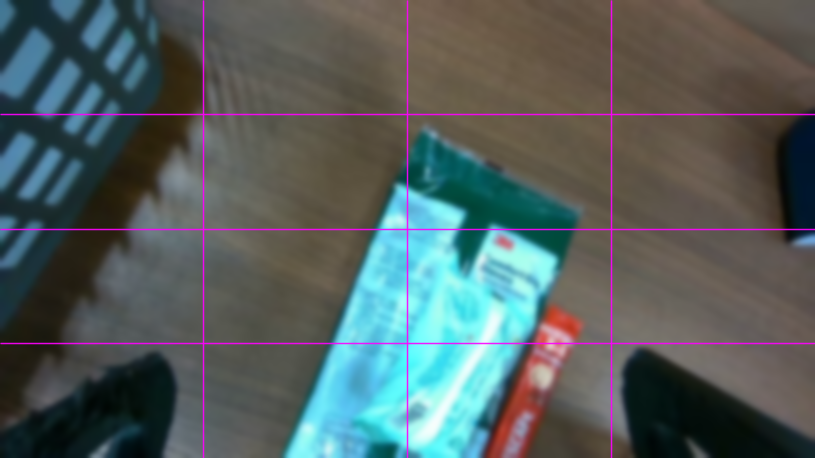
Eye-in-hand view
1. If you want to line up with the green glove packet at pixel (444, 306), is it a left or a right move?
Right
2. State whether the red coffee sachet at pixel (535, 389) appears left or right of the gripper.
Right
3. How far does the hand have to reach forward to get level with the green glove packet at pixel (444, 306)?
About 137 millimeters
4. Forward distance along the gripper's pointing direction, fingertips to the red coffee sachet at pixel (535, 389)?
About 142 millimeters
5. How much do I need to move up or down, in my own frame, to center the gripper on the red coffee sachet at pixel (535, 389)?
159 millimeters down
